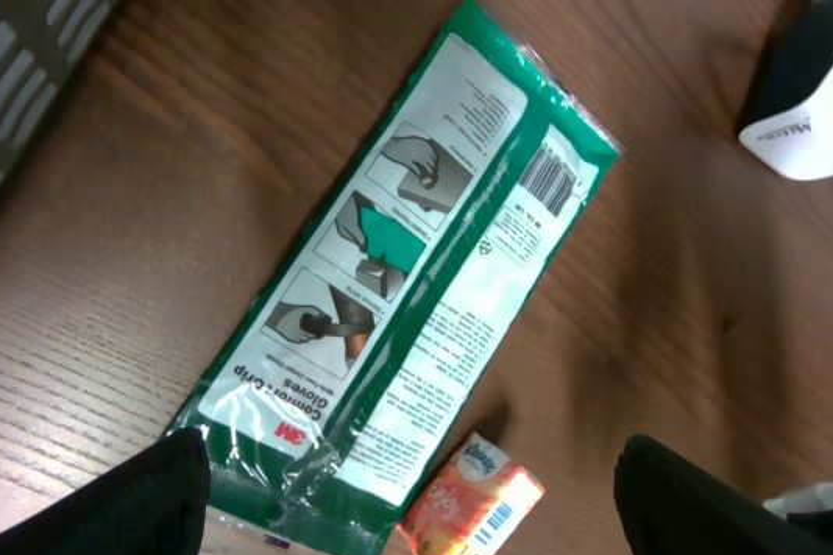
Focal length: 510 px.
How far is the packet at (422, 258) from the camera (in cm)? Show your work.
Actual size ≈ 30.2 cm
Opposite edges: (252, 524), (543, 72)
Size in pixels = √((543 − 252)² + (524 − 72)²) = 538 px
Distance from the camera = focal length × actual size / size in pixels = 510 × 30.2 / 538 = 28.6 cm
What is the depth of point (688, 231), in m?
0.373
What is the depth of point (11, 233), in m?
0.220
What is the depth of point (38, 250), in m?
0.224
